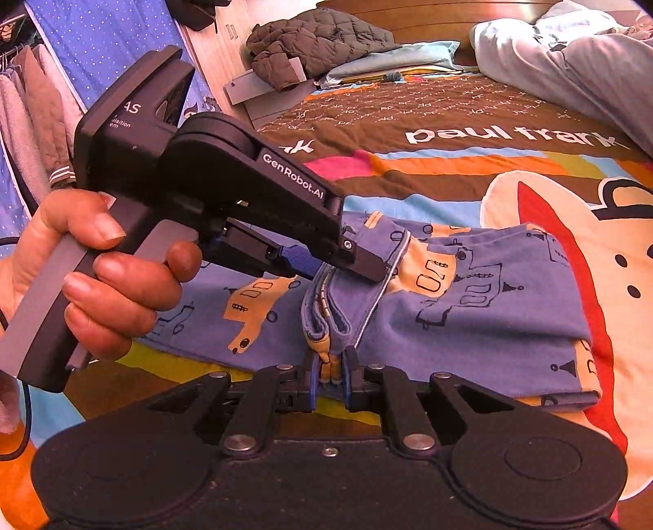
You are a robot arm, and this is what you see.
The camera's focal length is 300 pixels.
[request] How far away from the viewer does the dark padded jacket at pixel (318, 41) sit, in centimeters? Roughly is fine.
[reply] ~108 centimeters
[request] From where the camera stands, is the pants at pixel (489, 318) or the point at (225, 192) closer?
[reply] the point at (225, 192)
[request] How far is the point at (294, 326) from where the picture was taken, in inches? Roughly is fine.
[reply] ~8 inches
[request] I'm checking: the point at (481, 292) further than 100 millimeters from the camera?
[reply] yes
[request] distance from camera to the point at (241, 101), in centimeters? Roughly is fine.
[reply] ~131 centimeters
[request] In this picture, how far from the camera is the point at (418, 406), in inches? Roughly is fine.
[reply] ~3 inches
